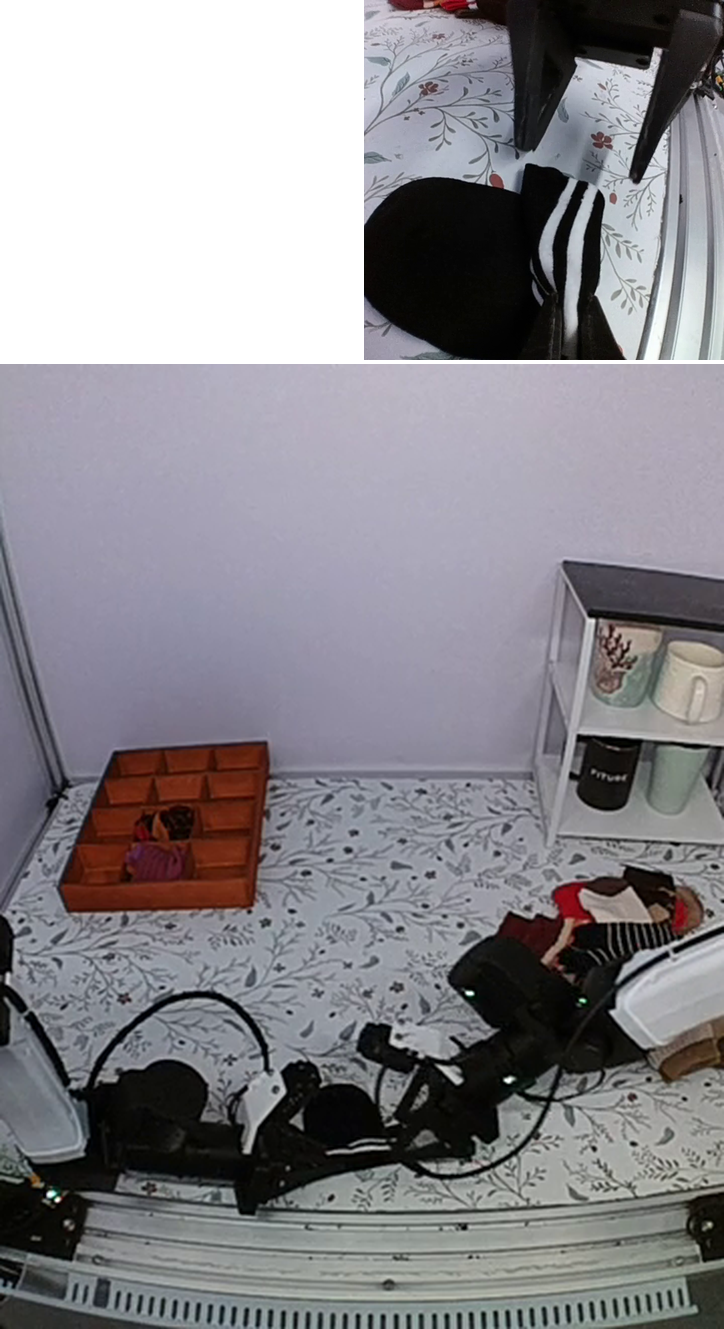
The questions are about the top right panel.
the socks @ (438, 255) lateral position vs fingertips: 5.5 centimeters left
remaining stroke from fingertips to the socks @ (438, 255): 0.7 centimeters
